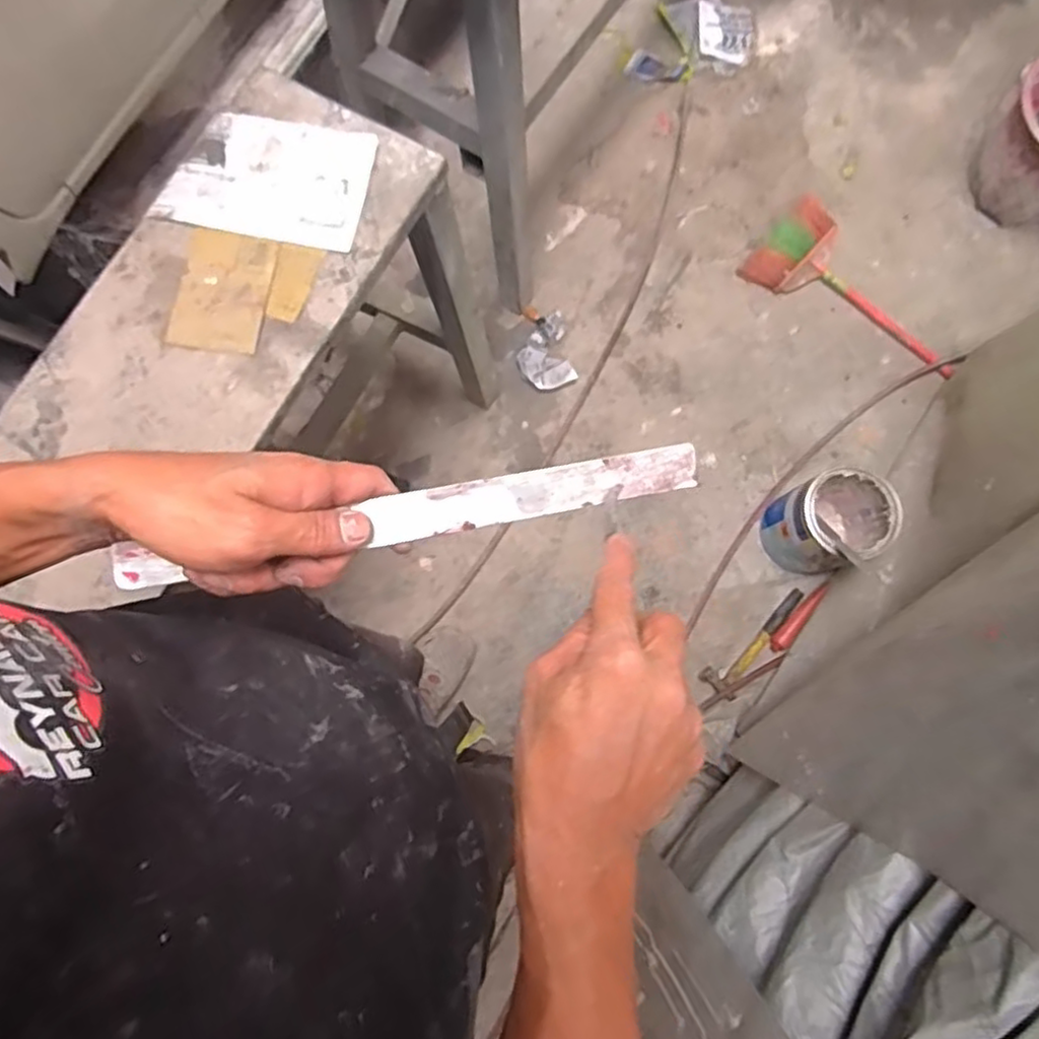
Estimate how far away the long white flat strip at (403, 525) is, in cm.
36.0
